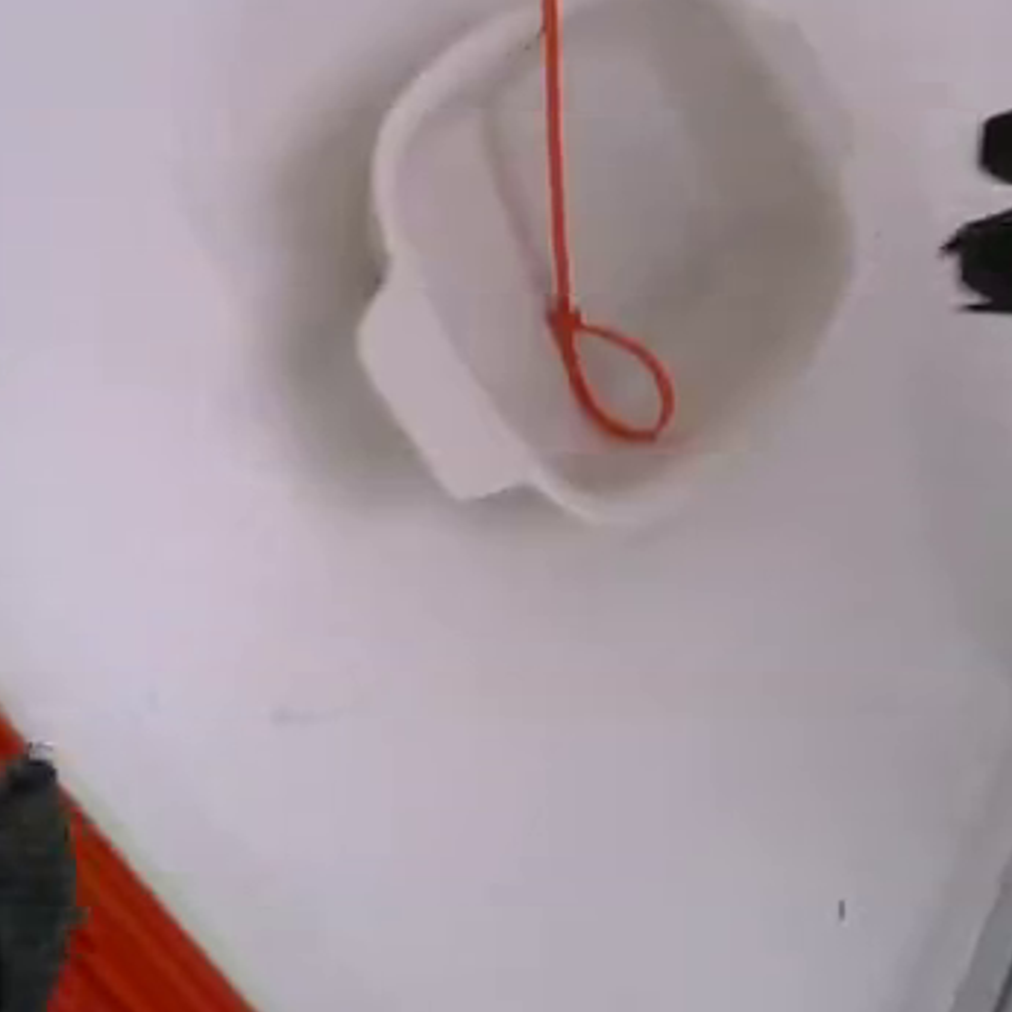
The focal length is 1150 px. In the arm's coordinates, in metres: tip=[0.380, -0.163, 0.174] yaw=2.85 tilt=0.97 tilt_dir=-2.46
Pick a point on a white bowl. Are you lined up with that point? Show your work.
White bowl: pixel (702, 124)
Where the gripper would land if it went straight down: (9, 776)
Offset right in the image ≈ 0.206 m
Offset up in the image ≈ 0.227 m
Image right, in the arm's axes = (cos(yaw), sin(yaw)) = (cos(2.85), sin(2.85)) = (-0.958, 0.287)
Image up, in the arm's axes = (-sin(yaw), cos(yaw)) = (-0.287, -0.958)
Move = offset right · image right + offset up · image up = 0.206 · (-0.958, 0.287) + 0.227 · (-0.287, -0.958) = (-0.262, -0.158) m
Goal = tip + move = (0.380, -0.163) + (-0.262, -0.158) = (0.118, -0.321) m
Distance to move = √((-0.262)² + (-0.158)²) = 0.306 m
Lined up (within 0.02 m)? 0.306 ≥ 0.02, so no
